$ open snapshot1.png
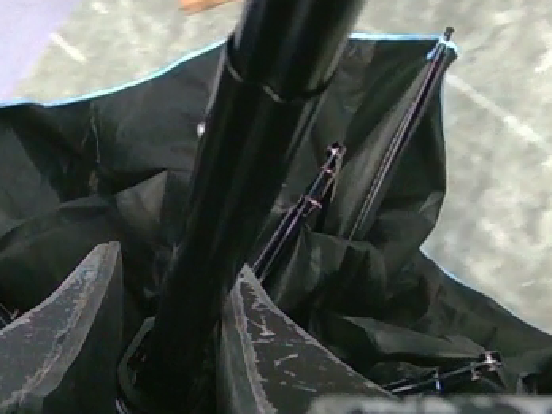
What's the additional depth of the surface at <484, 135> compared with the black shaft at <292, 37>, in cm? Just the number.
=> 46.3
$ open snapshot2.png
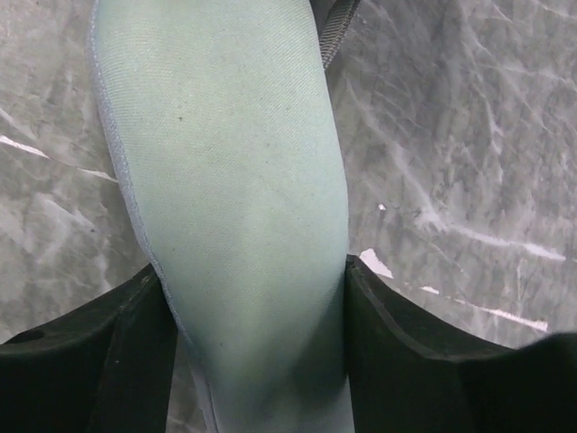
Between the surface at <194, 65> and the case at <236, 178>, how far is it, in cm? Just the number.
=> 3.1
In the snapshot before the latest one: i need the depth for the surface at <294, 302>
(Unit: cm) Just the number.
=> 22.5
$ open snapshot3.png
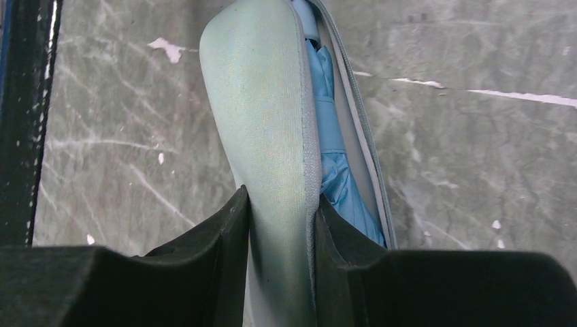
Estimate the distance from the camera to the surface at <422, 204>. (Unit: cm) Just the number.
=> 17.1
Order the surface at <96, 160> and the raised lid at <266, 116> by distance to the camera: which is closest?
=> raised lid at <266, 116>
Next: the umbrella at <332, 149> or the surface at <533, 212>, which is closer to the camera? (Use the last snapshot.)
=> umbrella at <332, 149>
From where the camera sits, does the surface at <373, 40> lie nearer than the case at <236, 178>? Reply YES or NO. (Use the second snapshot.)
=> NO
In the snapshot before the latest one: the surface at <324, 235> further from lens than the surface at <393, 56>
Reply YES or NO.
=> NO
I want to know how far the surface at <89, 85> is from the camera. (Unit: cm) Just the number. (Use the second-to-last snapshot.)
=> 14.6
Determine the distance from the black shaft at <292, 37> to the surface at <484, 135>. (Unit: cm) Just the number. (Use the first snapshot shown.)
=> 48.9
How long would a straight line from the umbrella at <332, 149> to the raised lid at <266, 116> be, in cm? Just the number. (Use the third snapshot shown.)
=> 3.2
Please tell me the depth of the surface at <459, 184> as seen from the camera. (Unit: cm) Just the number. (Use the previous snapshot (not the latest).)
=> 20.4
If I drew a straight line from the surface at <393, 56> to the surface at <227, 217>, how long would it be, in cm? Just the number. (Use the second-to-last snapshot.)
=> 12.2
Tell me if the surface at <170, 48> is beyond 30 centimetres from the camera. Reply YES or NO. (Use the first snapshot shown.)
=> YES
